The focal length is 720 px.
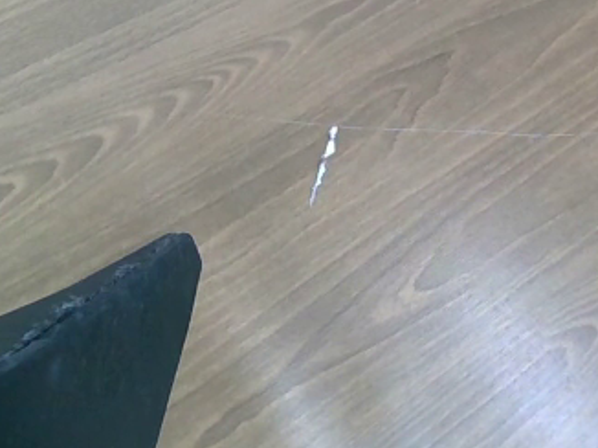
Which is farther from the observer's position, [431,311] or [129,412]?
[431,311]

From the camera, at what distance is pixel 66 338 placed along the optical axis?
0.328 ft

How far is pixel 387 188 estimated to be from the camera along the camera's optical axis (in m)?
0.408

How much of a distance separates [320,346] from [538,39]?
238 millimetres

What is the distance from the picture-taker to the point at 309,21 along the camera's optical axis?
432mm

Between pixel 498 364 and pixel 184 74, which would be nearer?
pixel 498 364

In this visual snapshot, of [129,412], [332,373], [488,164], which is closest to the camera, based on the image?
[129,412]

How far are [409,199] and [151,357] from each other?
0.293m

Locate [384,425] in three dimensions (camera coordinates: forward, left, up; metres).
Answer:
(0.376, -0.045, -0.103)

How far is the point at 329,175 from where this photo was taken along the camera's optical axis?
408mm

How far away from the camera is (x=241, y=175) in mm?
405

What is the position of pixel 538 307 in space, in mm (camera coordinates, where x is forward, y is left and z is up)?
(395, -135, -48)

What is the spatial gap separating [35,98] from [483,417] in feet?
0.973

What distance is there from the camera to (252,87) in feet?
1.375

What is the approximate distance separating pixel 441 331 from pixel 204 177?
6.07 inches

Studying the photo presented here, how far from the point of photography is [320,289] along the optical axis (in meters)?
0.392

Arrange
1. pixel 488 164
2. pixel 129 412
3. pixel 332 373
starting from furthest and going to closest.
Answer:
pixel 488 164 > pixel 332 373 > pixel 129 412

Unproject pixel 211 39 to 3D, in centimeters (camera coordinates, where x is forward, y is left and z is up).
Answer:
(42.5, 5.1, 10.9)

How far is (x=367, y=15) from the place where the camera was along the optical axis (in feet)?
1.431

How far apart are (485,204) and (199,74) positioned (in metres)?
0.182

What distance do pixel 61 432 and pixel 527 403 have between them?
0.329 m

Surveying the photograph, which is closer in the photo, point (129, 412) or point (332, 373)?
point (129, 412)

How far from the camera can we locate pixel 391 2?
17.31 inches
